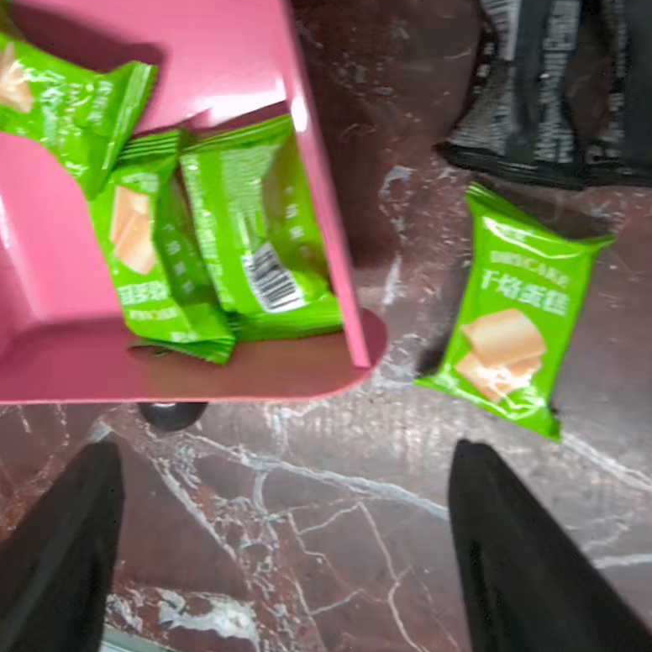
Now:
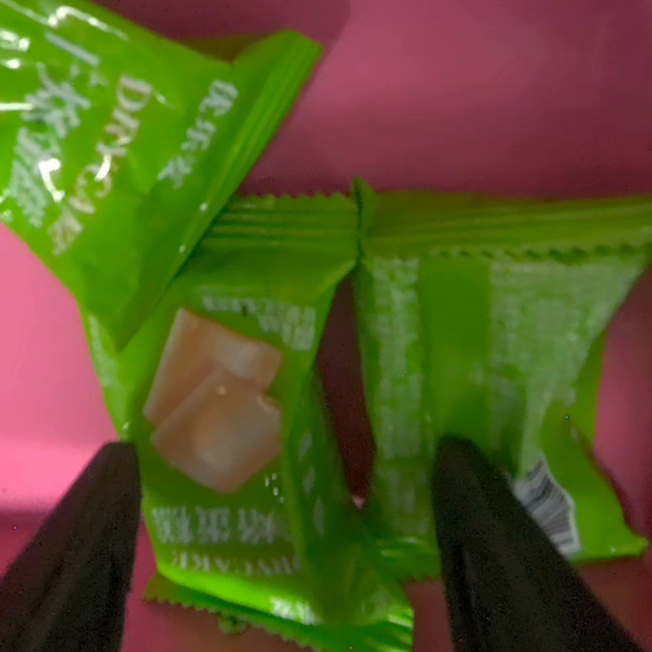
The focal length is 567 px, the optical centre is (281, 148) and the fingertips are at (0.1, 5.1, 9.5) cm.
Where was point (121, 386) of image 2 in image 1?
[100, 226]
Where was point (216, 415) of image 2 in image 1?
[136, 236]
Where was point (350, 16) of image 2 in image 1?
[171, 55]
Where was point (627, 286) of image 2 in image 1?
[273, 153]
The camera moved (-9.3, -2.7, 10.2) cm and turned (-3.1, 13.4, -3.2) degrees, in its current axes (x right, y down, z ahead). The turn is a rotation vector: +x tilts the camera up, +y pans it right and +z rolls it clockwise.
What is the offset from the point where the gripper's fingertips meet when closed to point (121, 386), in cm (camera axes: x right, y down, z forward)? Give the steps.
Same point in image 1: (100, 226)
Lens distortion: small
Corrected for the turn = (100, 226) rotated by (3.1, -13.4, 3.2) degrees = (-63, 187)
Shift in y = 187 − 386 = -199 px
Pixels from centre = 187 − 148 = 39 px
Depth = (focal length × move down − pixels from centre × move ahead) / shift = (567 × (-2.7) − 39 × 10.2) / (-199) = (-1530.9 − 397.8) / (-199) = -1928.7 / (-199) = 9.7 cm
Right of the camera ≈ -2.7 cm
Down from the camera ≈ 3.8 cm
Offset = (right, down, depth) − fingertips = (-2.7, 3.8, 9.7) − (0.1, 5.1, 9.5) = (-2.8, -1.3, 0.2) cm
If I closed now, would that point be between the fingertips? maybe
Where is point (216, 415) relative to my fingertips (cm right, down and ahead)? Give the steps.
Same point in image 1: (136, 236)
Lens distortion: small
Corrected for the turn = (136, 236) rotated by (3.1, -13.4, 3.2) degrees = (-20, 199)
Shift in x = -20 − 216 = -236 px
Pixels from centre = -20 − 281 = -301 px
Depth = (focal length × move right − pixels from centre × move ahead) / shift = (567 × (-9.3) − (-301) × 10.2) / (-236) = (-5273.1 − (-3070.2)) / (-236) = -2202.9 / (-236) = 9.3 cm
Right of the camera ≈ -1.1 cm
Down from the camera ≈ 4.1 cm
Offset = (right, down, depth) − fingertips = (-1.1, 4.1, 9.3) − (0.1, 5.1, 9.5) = (-1.2, -1.0, -0.2) cm
If I closed now, would that point be between the fingertips? yes
